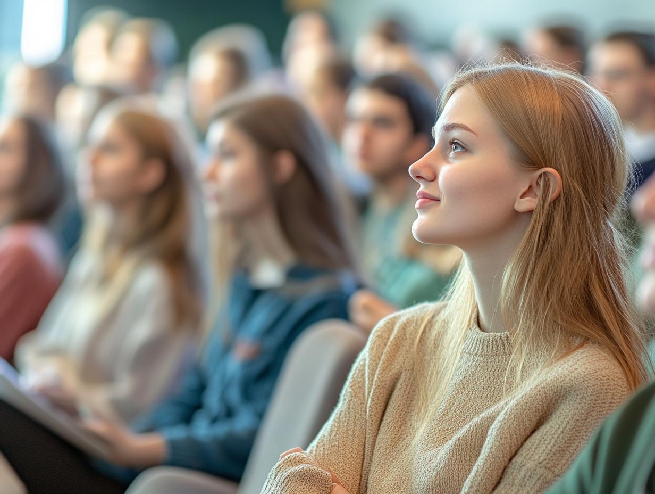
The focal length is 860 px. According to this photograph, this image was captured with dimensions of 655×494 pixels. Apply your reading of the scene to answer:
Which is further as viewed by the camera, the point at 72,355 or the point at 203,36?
the point at 203,36

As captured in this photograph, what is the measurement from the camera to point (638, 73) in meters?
2.93

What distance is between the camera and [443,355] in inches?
45.2

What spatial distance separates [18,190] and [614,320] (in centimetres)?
222

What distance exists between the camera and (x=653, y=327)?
1151 millimetres

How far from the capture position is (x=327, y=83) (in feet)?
13.0

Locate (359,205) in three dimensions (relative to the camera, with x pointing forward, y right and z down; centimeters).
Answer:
(294, 11, -14)

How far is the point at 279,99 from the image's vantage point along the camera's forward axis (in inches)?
82.0

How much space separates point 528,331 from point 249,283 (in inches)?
41.5

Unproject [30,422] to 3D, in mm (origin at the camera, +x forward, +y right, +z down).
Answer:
(1630, -560, 330)

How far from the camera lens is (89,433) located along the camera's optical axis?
1.68 metres

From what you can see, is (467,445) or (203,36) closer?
(467,445)

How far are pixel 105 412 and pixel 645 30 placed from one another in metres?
2.32

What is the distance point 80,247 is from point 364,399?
194 cm

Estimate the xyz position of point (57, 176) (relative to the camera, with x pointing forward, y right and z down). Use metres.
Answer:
(2.86, -0.89, -0.23)

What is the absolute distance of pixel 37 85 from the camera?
4.64 meters

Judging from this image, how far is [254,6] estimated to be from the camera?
827cm

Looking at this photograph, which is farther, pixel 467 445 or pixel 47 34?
pixel 47 34

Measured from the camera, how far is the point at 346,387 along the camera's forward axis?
3.93 ft

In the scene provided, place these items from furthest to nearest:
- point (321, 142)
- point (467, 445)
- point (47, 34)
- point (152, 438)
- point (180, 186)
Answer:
point (47, 34) > point (180, 186) > point (321, 142) > point (152, 438) > point (467, 445)

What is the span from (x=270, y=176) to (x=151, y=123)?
64 cm

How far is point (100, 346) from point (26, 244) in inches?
19.3

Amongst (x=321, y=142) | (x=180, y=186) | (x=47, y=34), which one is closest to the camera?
(x=321, y=142)
